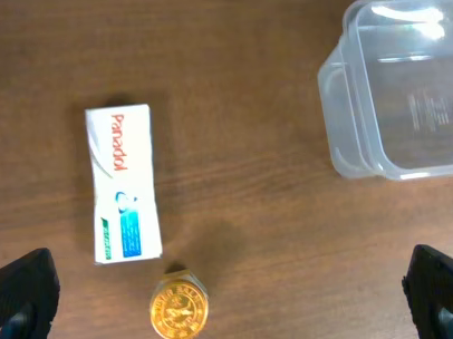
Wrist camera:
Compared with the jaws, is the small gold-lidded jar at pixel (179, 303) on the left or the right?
Hmm, left.
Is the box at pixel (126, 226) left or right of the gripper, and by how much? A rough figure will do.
I'd say 0.08 meters left.
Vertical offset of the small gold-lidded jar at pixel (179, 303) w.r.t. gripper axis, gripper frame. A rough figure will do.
I'd say 0.14 meters down.
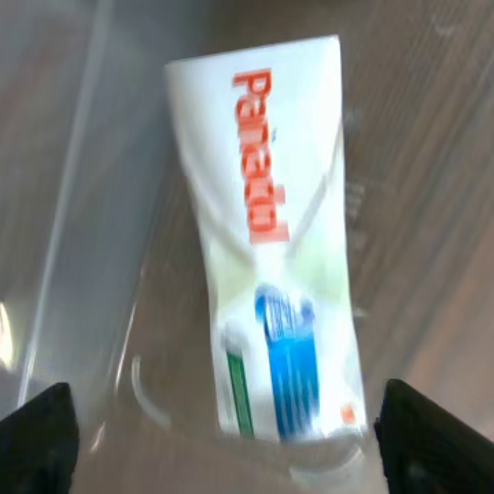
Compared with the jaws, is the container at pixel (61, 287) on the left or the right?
Hmm, left.
